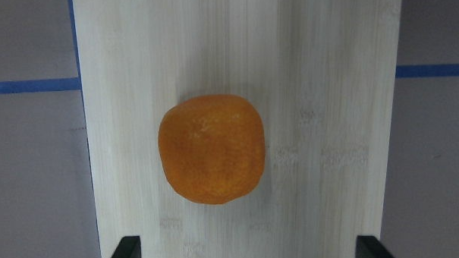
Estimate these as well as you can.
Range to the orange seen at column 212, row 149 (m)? 0.213 meters
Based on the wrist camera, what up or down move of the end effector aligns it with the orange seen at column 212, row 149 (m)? Up 0.033 meters
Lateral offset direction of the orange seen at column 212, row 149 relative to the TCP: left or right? Left
